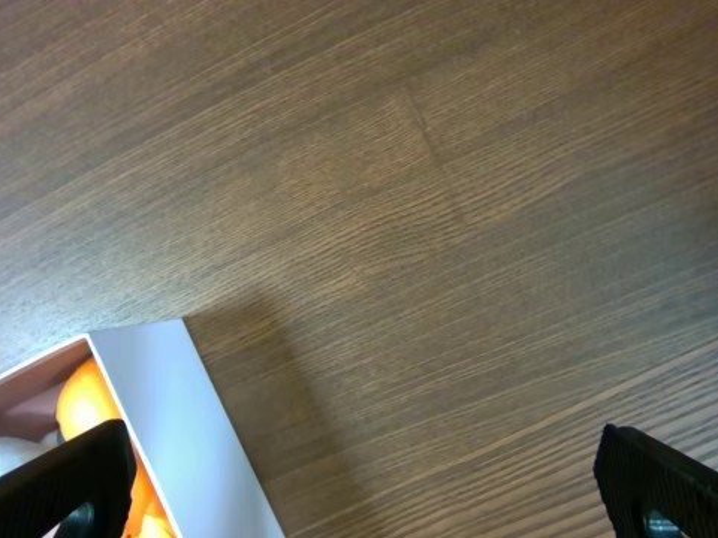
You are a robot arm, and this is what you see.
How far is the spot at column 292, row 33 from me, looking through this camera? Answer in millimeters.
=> about 319 millimeters
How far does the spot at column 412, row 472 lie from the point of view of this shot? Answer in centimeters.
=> about 29.7 centimeters
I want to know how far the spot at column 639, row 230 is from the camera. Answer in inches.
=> about 11.2 inches
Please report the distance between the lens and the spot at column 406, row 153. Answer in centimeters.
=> about 30.6 centimeters
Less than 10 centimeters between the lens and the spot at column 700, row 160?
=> no
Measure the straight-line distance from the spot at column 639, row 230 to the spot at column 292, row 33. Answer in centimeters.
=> about 25.3 centimeters
